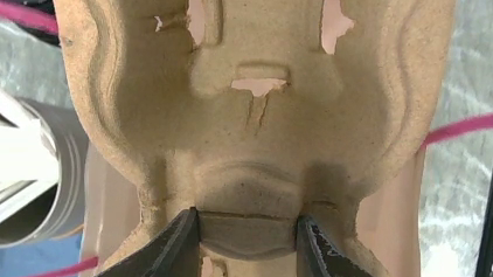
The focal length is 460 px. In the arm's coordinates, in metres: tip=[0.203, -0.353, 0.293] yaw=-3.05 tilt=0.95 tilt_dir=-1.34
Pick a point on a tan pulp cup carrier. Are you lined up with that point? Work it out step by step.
Tan pulp cup carrier: at (173, 104)
Spot straight below the gripper: (251, 225)
Error right in the picture ≈ -0.029 m
Error up in the picture ≈ 0.041 m
Picture right, in the arm's axes = (cos(yaw), sin(yaw)) = (cos(-3.05), sin(-3.05)) = (-0.996, -0.091)
Picture up, in the arm's axes = (-sin(yaw), cos(yaw)) = (0.091, -0.996)
Move = error right × picture right + error up × picture up = -0.029 × (-0.996, -0.091) + 0.041 × (0.091, -0.996) = (0.033, -0.038) m
New position = tip + move = (0.203, -0.353) + (0.033, -0.038) = (0.236, -0.391) m
Length of the move = √(0.033² + (-0.038)²) = 0.050 m
Lined up (within 0.02 m)? 0.050 ≥ 0.02, so no
